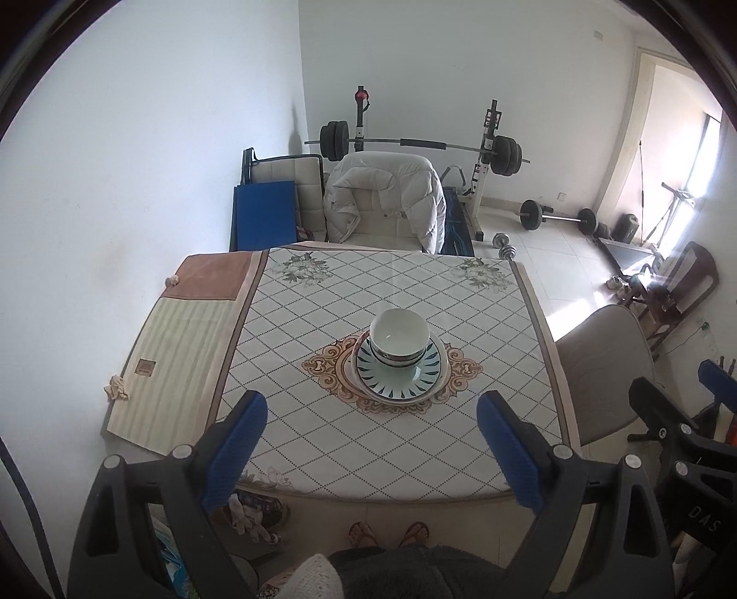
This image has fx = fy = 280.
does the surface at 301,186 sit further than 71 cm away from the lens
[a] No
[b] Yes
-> b
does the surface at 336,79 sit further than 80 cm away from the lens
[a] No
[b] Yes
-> b
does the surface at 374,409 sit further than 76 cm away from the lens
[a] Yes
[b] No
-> b
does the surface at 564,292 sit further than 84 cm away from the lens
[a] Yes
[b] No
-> a
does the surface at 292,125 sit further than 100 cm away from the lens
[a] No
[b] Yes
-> b
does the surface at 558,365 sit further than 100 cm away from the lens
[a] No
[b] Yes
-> a
